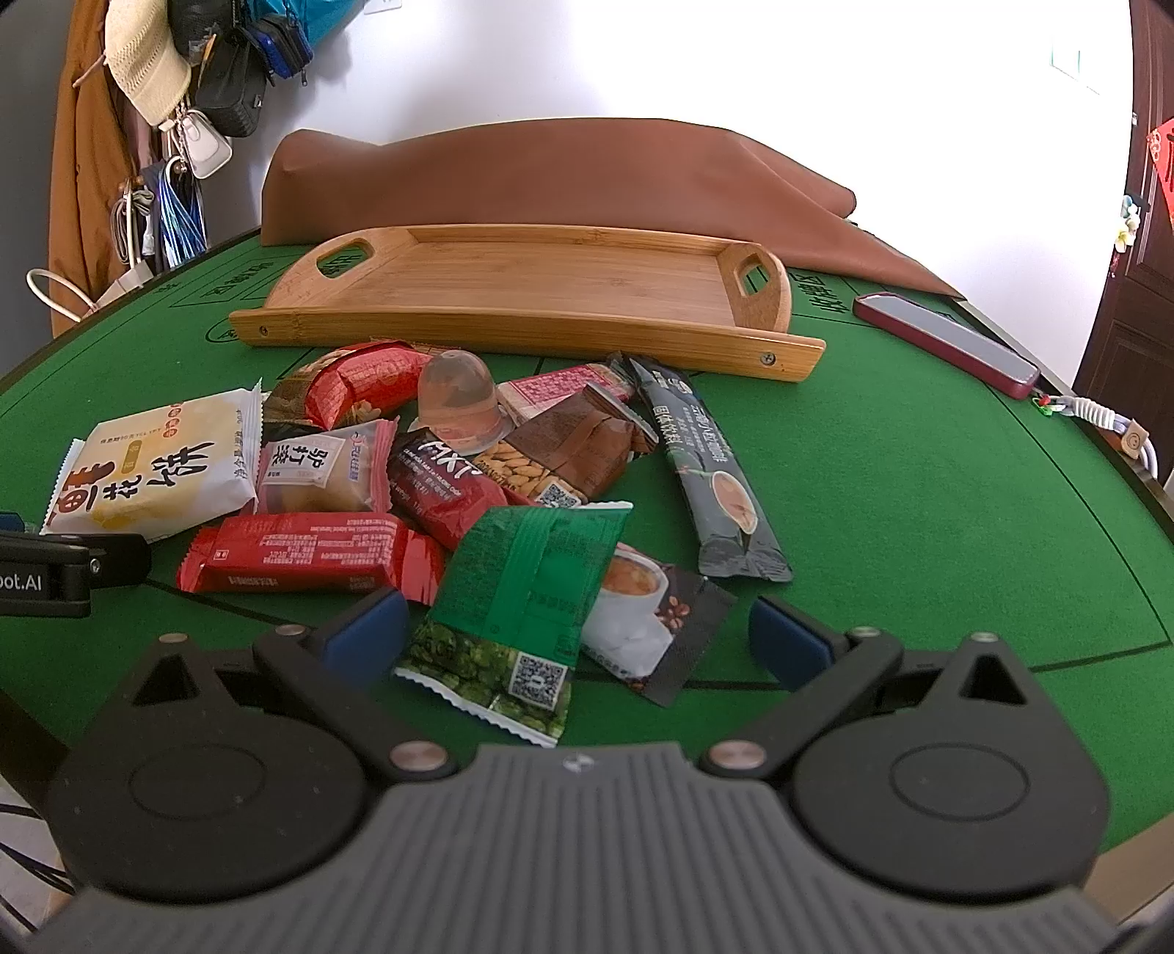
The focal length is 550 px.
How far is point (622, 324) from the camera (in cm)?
28.4
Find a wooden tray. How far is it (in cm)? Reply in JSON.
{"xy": [698, 303], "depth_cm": 37.1}
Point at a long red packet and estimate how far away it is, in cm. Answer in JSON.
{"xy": [266, 551], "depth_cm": 16.0}
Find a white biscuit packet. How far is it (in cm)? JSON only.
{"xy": [161, 472], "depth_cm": 16.7}
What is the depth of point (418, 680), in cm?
13.7
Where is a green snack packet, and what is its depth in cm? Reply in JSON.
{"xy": [495, 643], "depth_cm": 13.7}
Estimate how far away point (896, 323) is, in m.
0.371
